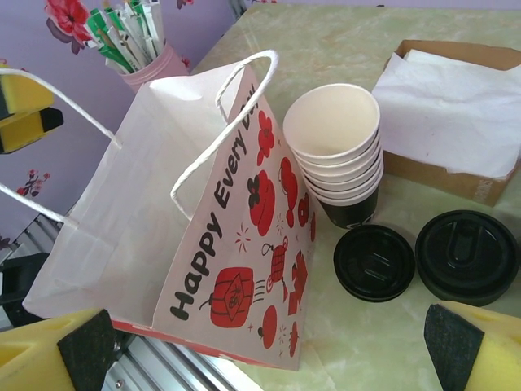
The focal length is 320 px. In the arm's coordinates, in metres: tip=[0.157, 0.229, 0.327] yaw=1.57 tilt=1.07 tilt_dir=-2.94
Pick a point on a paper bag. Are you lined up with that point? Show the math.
Paper bag: pixel (212, 283)
Spot straight below the gripper: (372, 383)
Error right in the picture ≈ -0.068 m
Error up in the picture ≈ 0.046 m
Picture right, in the arm's axes = (cos(yaw), sin(yaw)) = (cos(1.57), sin(1.57)) = (0.001, 1.000)
Picture up, in the arm's axes = (-sin(yaw), cos(yaw)) = (-1.000, 0.001)
Move = error right × picture right + error up × picture up = -0.068 × (0.001, 1.000) + 0.046 × (-1.000, 0.001) = (-0.046, -0.068) m
Goal = tip + move = (0.157, 0.229) + (-0.046, -0.068) = (0.111, 0.161) m
Length of the move = √((-0.046)² + (-0.068)²) = 0.082 m
Lined up (within 0.02 m)? 0.082 ≥ 0.02, so no
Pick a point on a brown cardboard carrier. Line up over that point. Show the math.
Brown cardboard carrier: pixel (480, 189)
Spot straight below the gripper: (372, 383)
Error right in the picture ≈ 0.165 m
Error up in the picture ≈ 0.188 m
Picture right, in the arm's axes = (cos(yaw), sin(yaw)) = (cos(1.57), sin(1.57)) = (0.001, 1.000)
Picture up, in the arm's axes = (-sin(yaw), cos(yaw)) = (-1.000, 0.001)
Move = error right × picture right + error up × picture up = 0.165 × (0.001, 1.000) + 0.188 × (-1.000, 0.001) = (-0.188, 0.165) m
Goal = tip + move = (0.157, 0.229) + (-0.188, 0.165) = (-0.031, 0.394) m
Length of the move = √((-0.188)² + 0.165²) = 0.250 m
Lined up to begin with (within 0.02 m)? 0.250 ≥ 0.02, so no
